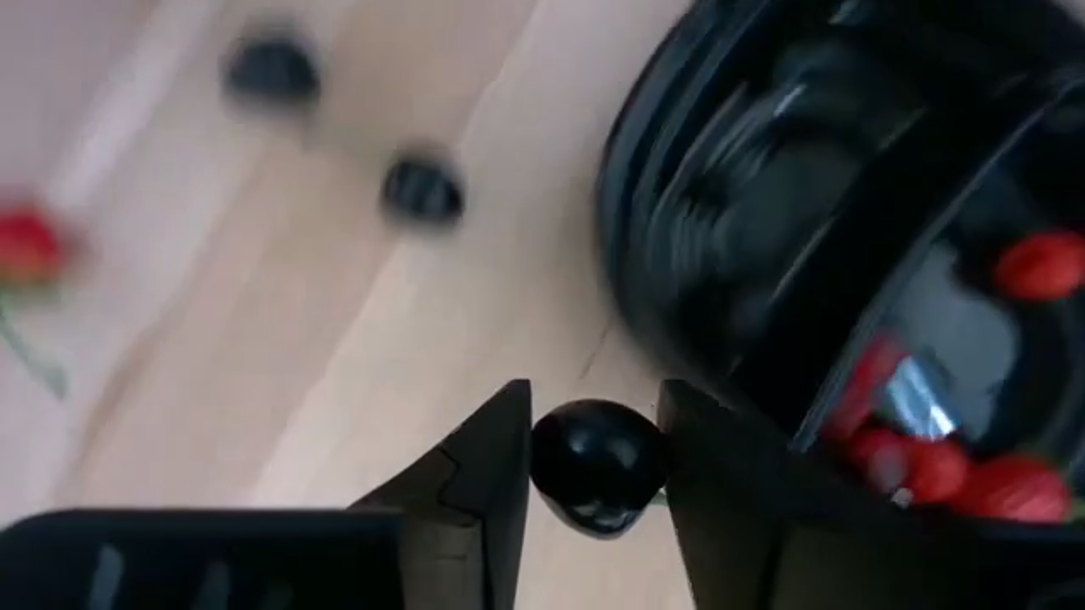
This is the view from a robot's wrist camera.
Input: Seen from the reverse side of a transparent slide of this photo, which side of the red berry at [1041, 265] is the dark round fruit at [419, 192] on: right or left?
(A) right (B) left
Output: A
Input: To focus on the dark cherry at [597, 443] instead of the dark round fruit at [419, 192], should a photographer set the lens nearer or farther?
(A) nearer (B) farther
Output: A
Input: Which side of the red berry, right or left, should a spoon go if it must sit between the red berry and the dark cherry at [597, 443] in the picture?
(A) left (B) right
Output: A
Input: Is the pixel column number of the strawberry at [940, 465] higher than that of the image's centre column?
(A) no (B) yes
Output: B
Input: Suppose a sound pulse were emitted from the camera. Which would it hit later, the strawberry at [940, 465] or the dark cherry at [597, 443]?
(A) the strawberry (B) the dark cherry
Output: A
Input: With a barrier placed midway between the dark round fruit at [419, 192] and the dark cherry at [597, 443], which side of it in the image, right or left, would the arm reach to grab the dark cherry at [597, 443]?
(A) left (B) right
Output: B
